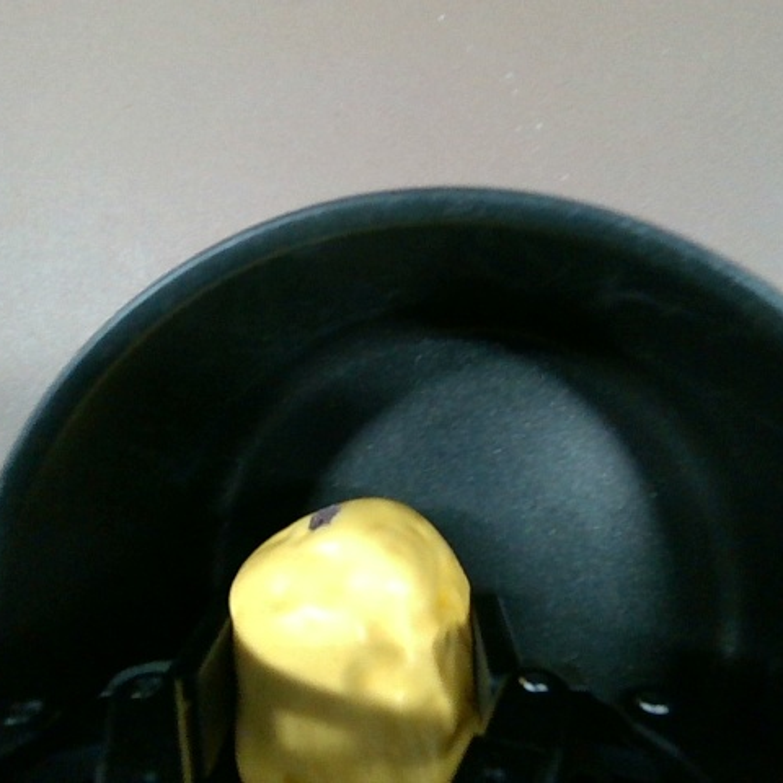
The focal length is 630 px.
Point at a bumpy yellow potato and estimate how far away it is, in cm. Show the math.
Location: (349, 604)
Edges: (235, 647), (470, 638)
Span in the image = sqrt((470 - 235)^2 + (647 - 638)^2) = 235 px
Real span ≈ 4.8 cm
Distance = focal length * real span / span in the image = 630 * 4.8 / 235 = 12.9 cm
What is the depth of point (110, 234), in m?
0.210
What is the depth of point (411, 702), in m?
0.121
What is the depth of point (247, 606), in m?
0.129
